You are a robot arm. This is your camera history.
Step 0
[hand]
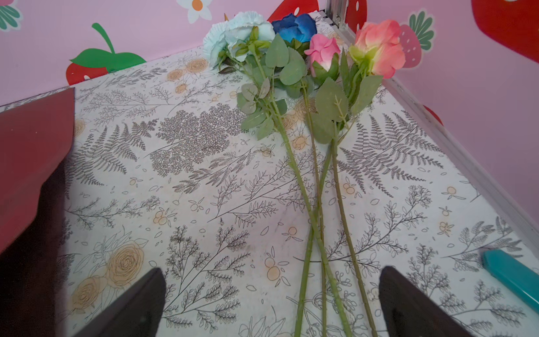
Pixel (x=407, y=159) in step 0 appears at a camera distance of 26 cm.
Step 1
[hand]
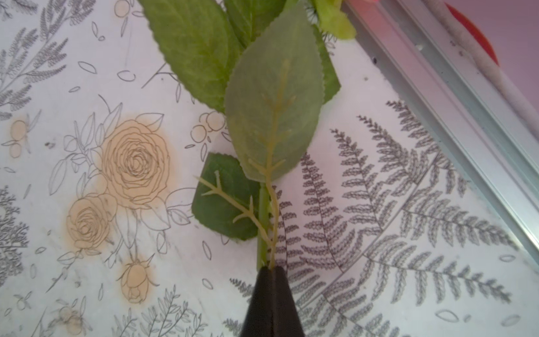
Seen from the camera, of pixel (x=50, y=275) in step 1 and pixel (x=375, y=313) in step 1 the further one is pixel (x=50, y=275) in step 1.
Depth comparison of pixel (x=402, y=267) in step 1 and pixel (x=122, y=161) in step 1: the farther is pixel (x=122, y=161) in step 1.
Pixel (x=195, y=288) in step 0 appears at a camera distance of 22 cm.
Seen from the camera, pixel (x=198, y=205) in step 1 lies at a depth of 11 cm.
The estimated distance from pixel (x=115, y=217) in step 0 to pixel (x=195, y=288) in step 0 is 13 cm.
